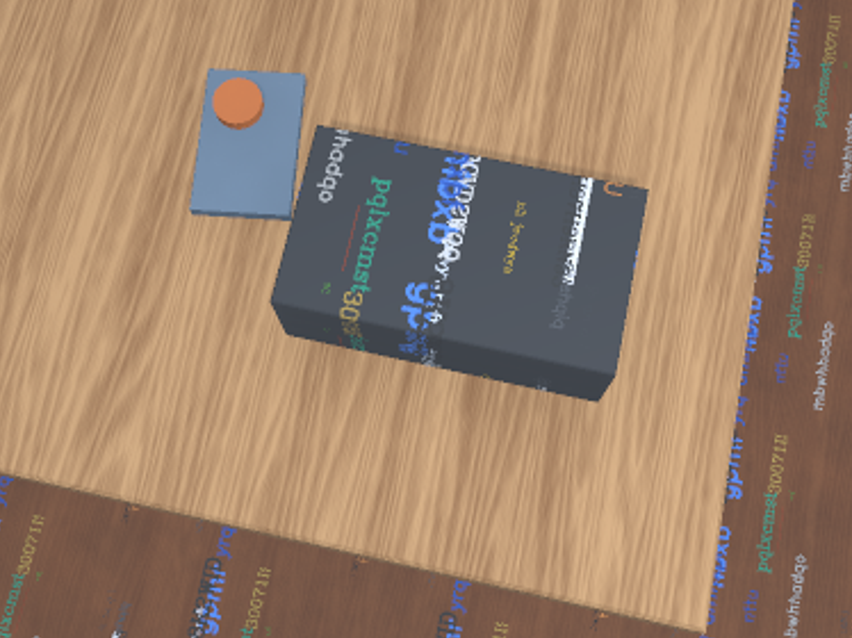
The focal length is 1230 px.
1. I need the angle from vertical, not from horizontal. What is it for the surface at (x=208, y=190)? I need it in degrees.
90°
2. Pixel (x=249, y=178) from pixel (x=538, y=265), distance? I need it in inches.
6 in
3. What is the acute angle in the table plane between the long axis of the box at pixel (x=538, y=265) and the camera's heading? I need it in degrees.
75°
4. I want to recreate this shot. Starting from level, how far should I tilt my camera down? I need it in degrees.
76°
